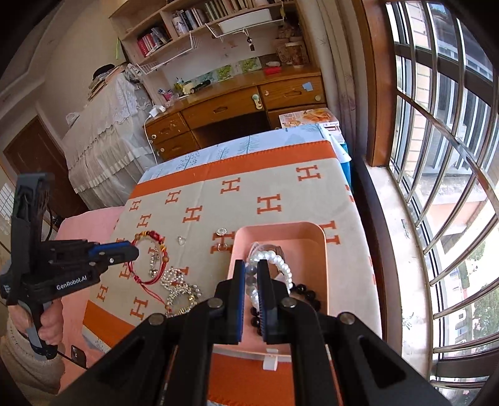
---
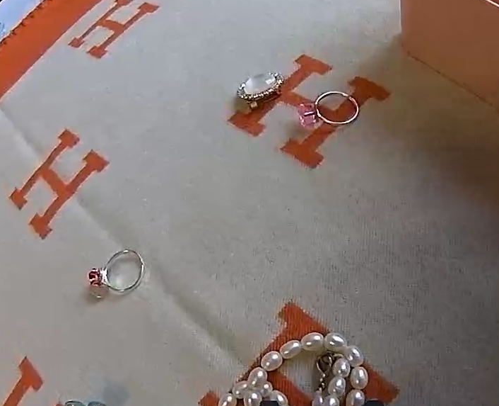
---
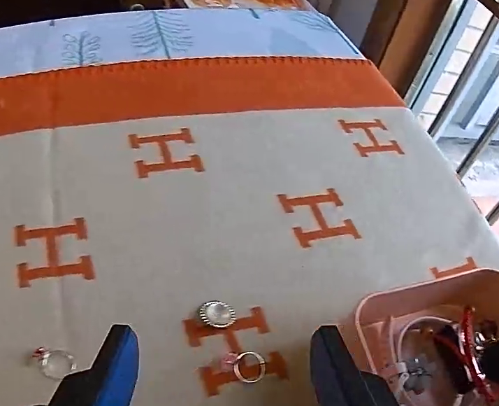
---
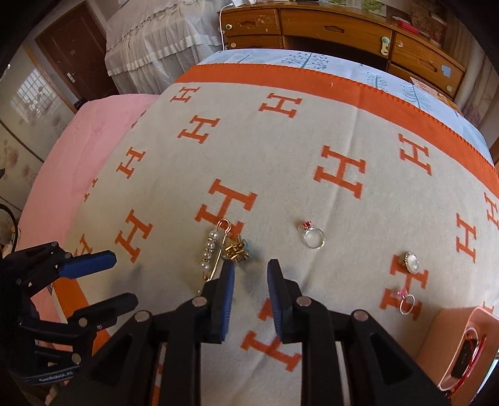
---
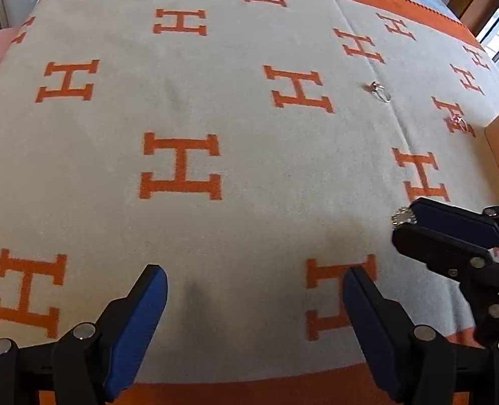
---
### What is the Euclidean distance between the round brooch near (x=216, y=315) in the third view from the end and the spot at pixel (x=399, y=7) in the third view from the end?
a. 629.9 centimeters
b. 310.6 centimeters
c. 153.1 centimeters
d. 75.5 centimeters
d

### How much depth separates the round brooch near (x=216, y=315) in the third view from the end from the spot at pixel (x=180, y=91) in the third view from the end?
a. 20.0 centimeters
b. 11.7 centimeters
b

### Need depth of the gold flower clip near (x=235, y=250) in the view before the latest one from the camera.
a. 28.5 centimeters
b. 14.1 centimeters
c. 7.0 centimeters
b

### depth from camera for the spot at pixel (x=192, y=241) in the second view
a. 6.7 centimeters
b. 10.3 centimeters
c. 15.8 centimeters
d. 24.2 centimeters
c

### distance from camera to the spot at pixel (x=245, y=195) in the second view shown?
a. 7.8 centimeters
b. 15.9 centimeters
b

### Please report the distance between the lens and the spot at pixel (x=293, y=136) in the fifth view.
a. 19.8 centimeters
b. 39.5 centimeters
a

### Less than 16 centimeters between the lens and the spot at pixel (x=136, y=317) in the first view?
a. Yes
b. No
b

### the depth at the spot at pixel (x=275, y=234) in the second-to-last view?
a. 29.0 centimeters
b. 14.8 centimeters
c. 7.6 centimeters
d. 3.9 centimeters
b

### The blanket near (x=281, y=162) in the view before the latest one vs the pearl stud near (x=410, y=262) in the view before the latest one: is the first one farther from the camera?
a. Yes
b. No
a

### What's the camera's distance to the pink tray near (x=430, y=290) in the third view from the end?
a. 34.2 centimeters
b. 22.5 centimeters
b

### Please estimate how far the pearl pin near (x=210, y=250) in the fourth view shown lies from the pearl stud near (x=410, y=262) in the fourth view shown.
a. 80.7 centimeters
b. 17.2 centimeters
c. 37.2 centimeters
b

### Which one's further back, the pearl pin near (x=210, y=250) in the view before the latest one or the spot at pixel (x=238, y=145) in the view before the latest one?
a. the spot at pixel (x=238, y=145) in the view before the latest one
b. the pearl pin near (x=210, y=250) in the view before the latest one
a

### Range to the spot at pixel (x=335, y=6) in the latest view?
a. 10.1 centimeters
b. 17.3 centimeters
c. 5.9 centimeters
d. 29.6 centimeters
d

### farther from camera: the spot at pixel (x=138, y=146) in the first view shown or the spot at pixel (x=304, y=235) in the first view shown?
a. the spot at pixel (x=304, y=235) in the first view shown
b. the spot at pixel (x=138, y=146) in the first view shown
b

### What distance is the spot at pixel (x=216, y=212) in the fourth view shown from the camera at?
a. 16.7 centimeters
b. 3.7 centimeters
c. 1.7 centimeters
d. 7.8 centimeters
a

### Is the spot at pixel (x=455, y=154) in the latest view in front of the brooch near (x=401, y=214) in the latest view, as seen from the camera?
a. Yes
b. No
b

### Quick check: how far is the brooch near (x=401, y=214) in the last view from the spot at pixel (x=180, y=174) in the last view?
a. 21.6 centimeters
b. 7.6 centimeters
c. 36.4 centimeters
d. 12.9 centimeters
d

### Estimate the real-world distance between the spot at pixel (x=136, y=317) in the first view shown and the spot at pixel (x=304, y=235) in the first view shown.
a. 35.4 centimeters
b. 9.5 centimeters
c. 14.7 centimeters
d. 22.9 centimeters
a

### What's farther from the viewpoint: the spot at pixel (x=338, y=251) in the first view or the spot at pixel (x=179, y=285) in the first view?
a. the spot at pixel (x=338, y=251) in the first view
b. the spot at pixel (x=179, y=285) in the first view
b

